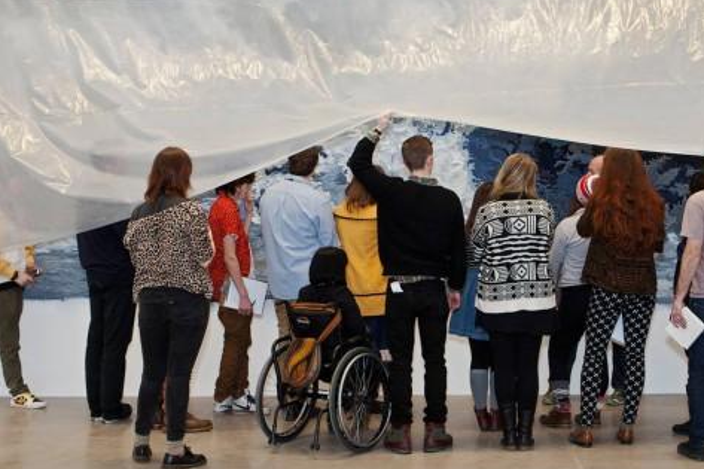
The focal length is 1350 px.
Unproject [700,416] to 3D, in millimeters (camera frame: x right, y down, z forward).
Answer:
(1459, 761, 5651)

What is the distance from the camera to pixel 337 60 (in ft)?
21.1

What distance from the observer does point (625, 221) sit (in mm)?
5821

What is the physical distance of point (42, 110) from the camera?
6.54m

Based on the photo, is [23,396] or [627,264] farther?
[23,396]

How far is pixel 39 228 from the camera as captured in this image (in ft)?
21.5

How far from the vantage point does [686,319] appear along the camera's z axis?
5645 millimetres

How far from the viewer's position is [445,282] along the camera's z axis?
19.1 ft

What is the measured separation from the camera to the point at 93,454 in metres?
5.92

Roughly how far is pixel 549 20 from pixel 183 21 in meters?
1.76

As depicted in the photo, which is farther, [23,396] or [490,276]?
[23,396]

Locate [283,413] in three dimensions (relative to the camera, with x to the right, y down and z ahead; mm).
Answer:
(-320, 838, 6419)

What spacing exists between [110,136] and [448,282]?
1.83m

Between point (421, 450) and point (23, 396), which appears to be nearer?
point (421, 450)

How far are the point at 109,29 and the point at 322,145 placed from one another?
133cm

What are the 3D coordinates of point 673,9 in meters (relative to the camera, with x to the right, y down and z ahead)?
(1.54, -1.08, 6.39)

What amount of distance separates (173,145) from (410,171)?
1276 mm

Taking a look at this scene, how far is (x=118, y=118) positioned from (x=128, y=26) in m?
0.45

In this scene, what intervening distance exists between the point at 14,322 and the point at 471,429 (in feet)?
8.03

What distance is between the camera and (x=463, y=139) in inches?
285

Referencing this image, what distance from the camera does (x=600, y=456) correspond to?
5.76 metres
